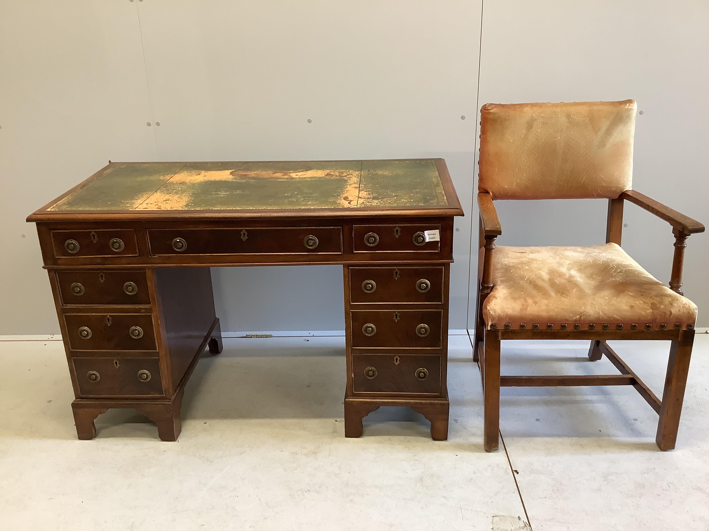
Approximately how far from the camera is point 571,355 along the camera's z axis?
8.25 ft

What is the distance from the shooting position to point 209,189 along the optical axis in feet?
6.34

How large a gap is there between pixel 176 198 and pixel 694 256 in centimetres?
217

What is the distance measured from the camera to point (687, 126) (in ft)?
7.63

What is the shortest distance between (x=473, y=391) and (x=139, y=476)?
1.24 meters

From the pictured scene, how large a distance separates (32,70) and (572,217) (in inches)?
89.7

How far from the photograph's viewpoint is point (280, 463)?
1919 mm

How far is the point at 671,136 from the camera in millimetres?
2340

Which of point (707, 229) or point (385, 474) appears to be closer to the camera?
point (385, 474)

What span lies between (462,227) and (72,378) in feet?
5.28

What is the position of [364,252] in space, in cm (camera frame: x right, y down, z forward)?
(3, -4, 178)

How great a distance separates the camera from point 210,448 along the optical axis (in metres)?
2.00

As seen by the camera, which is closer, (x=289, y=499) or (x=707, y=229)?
(x=289, y=499)

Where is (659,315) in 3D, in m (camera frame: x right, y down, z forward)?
(0.89, 0.15, 1.71)

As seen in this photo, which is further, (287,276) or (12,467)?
(287,276)

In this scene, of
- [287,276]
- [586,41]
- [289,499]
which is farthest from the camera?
[287,276]

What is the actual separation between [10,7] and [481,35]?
5.93ft

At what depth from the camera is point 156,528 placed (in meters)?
1.68

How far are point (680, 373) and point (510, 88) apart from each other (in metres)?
1.20

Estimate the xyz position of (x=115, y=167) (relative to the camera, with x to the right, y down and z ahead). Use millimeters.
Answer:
(-914, -377, 2229)

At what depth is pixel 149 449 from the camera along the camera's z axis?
6.58 feet

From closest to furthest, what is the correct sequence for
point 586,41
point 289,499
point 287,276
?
point 289,499 < point 586,41 < point 287,276

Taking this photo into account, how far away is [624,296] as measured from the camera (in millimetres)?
1740
